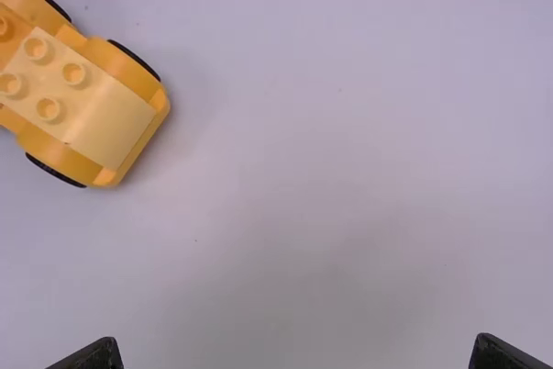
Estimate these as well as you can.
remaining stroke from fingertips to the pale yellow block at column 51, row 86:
7.2 cm
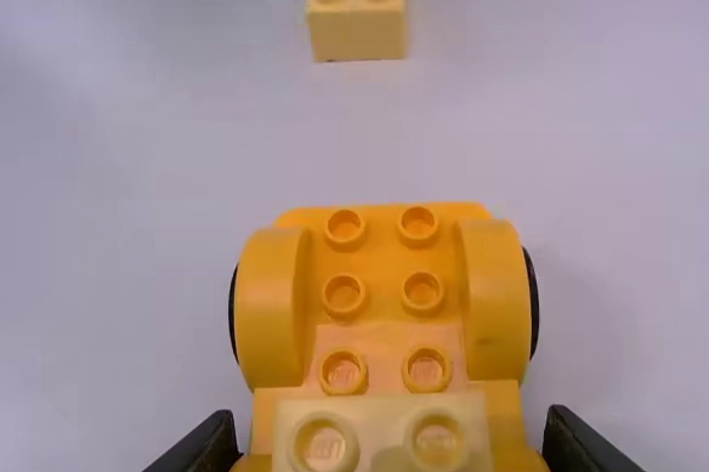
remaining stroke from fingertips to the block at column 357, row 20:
9.7 cm
